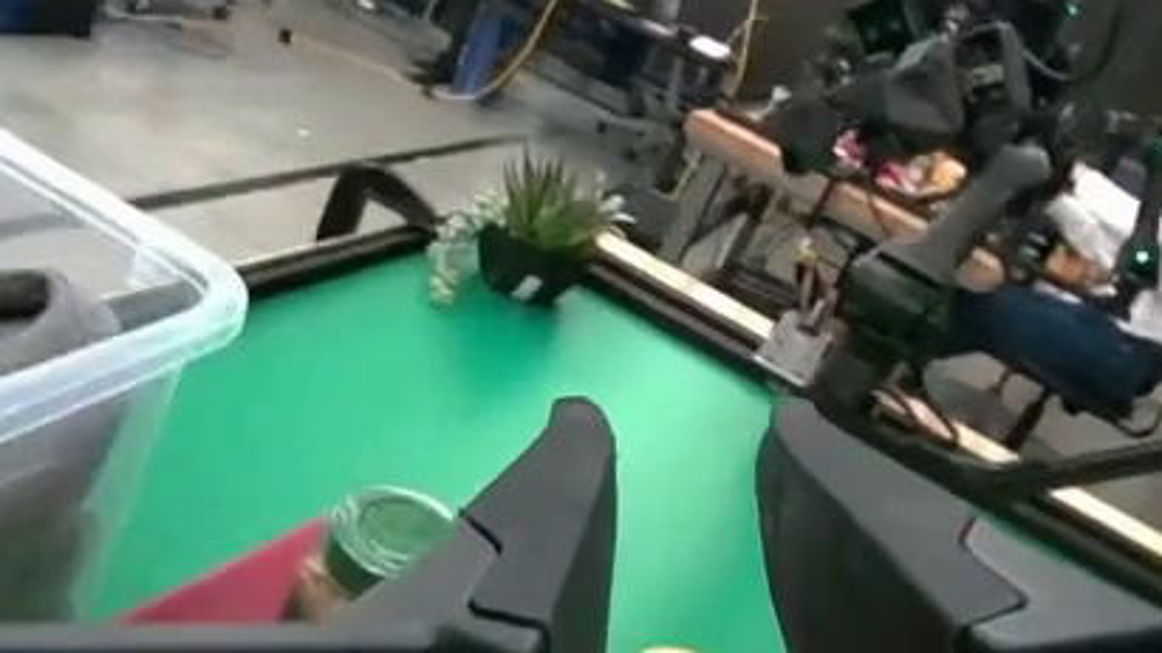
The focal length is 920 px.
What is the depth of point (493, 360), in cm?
65.9
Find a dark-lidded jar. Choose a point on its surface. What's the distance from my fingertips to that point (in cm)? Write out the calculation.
Where the fingertips would meet: at (681, 448), depth ~ 11.0 cm
Dark-lidded jar: at (391, 524), depth ~ 28.9 cm
Forward = object depth - fingertip depth = 28.9 - 11.0 = 17.9 cm
Right of the fingertips ~ -7.5 cm
Down from the fingertips ~ 5.6 cm
Distance = sqrt(forward**2 + right**2 + down**2) = sqrt(17.9**2 + (-7.5)**2 + 5.6**2) = 20.2 cm
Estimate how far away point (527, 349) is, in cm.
69.4
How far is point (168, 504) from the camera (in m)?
0.410
